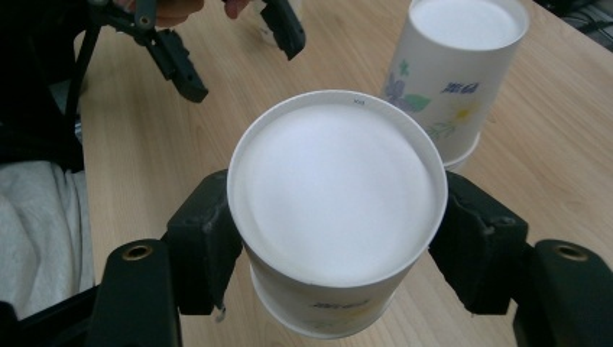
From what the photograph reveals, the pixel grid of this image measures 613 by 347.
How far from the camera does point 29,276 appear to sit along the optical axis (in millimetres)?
243

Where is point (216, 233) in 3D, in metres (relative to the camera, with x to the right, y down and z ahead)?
(-0.021, 0.014, 0.072)

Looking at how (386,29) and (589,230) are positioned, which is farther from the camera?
(386,29)

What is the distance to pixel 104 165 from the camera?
0.33m

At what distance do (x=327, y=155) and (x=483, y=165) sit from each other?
0.891 ft

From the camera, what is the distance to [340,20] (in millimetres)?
433

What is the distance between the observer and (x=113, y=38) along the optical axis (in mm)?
447

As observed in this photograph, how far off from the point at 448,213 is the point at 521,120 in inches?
12.44

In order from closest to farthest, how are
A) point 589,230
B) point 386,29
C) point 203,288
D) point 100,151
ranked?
point 203,288
point 589,230
point 100,151
point 386,29

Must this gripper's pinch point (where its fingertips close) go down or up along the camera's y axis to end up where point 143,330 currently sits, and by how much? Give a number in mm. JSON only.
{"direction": "down", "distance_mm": 18}

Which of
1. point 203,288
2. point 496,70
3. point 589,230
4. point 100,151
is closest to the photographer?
point 203,288

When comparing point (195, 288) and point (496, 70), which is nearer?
point (195, 288)

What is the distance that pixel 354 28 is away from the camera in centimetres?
42.3

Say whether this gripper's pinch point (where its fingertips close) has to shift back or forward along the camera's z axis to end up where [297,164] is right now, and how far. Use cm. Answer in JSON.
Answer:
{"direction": "back", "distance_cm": 2.6}

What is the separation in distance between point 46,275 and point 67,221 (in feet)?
0.20

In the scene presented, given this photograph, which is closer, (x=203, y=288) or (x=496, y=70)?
(x=203, y=288)

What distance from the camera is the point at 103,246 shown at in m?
0.29

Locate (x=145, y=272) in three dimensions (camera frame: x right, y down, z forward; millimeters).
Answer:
(-31, 19, 61)

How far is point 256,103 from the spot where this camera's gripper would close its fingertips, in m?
0.27

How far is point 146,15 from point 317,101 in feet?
0.45

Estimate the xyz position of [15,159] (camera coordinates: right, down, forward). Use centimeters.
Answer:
(-30.3, -1.4, 32.6)

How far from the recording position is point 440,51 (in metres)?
0.14

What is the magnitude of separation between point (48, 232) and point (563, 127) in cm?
50.2

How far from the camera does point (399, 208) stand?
0.260 feet

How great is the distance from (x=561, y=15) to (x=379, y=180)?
1779 mm

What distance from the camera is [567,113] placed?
0.33 metres

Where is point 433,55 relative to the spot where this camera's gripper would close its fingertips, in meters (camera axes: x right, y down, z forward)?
(0.051, -0.061, 0.034)
